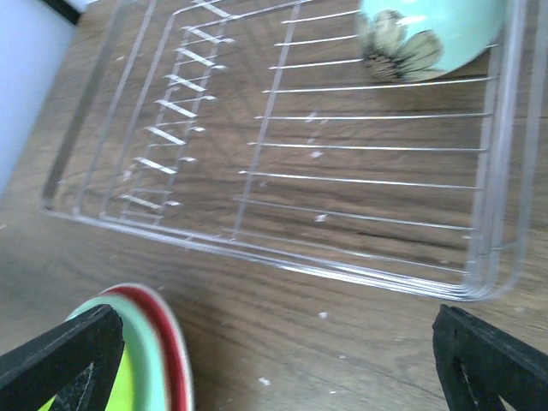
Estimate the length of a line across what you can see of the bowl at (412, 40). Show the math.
Real size: about 10.2 cm
Opposite edges: (358, 41), (492, 41)
Size in the image = 492 - 358 = 134 px
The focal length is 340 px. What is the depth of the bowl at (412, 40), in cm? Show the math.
Distance from the camera = focal length * real size / size in the image = 340 * 10.2 / 134 = 25.9 cm
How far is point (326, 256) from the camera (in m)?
0.30
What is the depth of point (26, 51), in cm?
69.2
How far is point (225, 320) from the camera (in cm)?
32.5
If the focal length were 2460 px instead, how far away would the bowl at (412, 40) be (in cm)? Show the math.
Distance from the camera = focal length * real size / size in the image = 2460 * 10.2 / 134 = 187.3 cm
